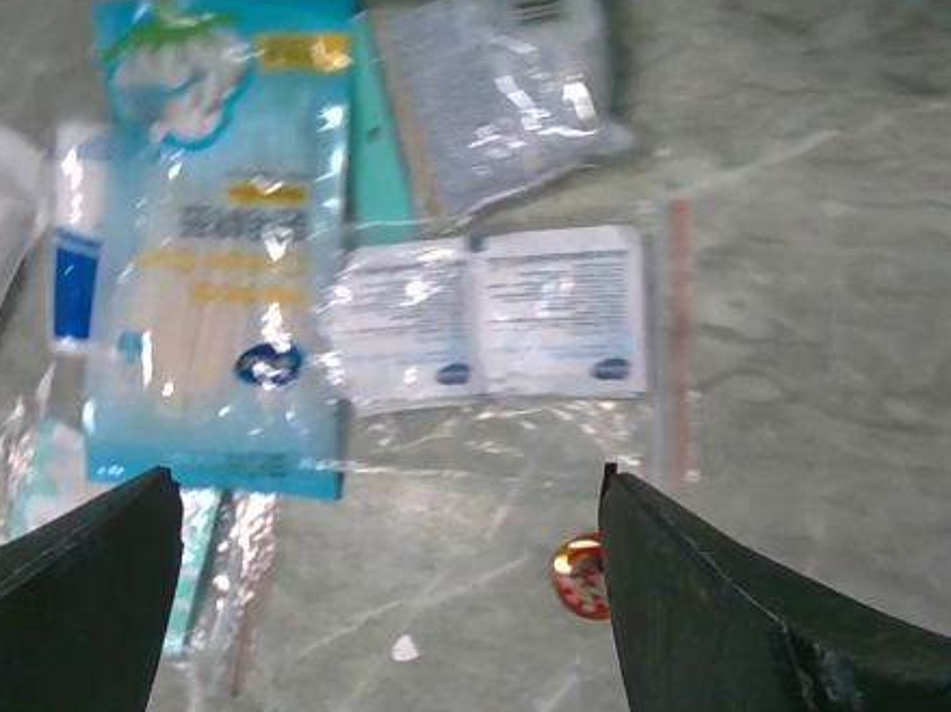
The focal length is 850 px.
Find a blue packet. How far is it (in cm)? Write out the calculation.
Pixel: (226, 83)
Edge pixels: (104, 235), (340, 243)
Span in pixels = √((340 − 104)² + (243 − 235)²) = 236 px
Actual span ≈ 8.4 cm
Depth = focal length × actual span ÷ span in pixels = 850 × 8.4 ÷ 236 = 30.3 cm
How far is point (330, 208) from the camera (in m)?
0.286
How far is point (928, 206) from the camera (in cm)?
23.3
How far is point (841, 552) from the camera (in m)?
0.242
